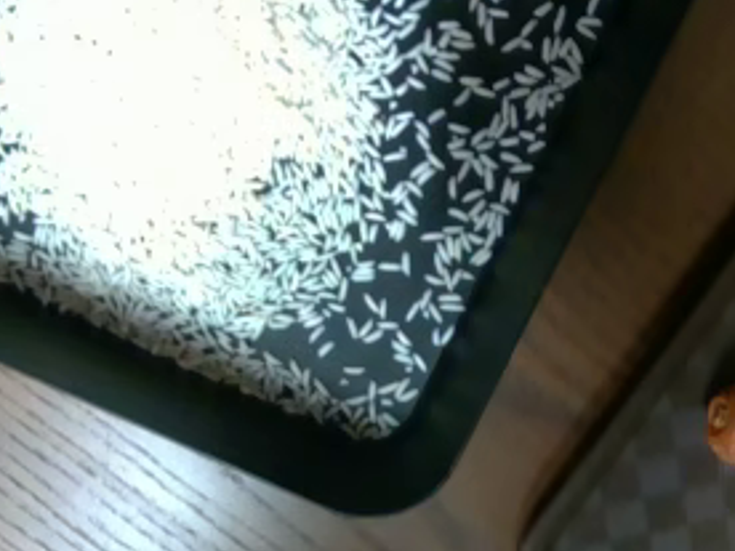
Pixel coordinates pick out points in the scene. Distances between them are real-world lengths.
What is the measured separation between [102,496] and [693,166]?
0.21 meters

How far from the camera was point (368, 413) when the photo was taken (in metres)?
0.27

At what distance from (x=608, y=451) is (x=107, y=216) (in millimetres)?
168

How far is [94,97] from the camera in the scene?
25.6cm

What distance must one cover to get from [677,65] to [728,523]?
142mm

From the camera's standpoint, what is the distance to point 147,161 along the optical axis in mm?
258

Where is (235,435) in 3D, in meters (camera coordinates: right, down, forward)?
(-0.038, 0.046, 0.246)

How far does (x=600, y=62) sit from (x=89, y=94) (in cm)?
14.8

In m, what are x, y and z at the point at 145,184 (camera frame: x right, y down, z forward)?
(-0.066, -0.026, 0.258)

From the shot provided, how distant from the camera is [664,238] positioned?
10.38 inches

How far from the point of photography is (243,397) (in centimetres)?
26.3

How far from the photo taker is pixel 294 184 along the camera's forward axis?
0.847 feet

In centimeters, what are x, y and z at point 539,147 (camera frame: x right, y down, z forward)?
(5.0, -3.7, 25.8)

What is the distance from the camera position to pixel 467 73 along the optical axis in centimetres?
25.5

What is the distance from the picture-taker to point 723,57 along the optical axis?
259 millimetres

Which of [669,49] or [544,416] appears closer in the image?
[669,49]

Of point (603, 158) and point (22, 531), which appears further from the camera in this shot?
point (22, 531)

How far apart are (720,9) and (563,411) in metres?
0.13

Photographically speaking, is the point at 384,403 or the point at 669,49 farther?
the point at 384,403

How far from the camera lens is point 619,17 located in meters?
0.25

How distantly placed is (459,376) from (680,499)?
8.2 centimetres
